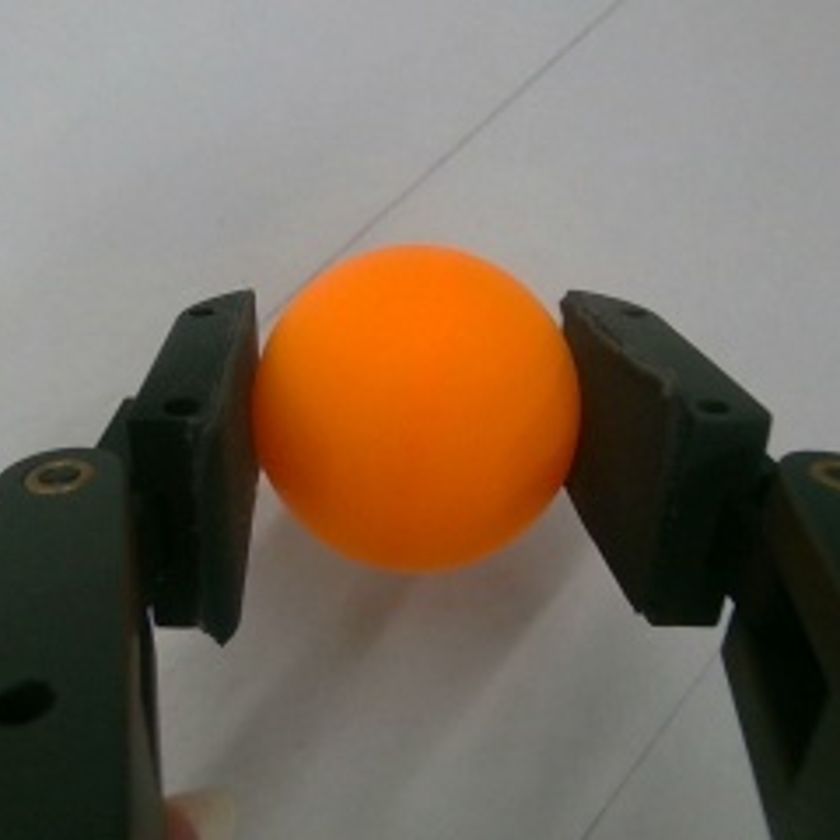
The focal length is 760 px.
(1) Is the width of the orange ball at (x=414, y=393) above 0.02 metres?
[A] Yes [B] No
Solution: A
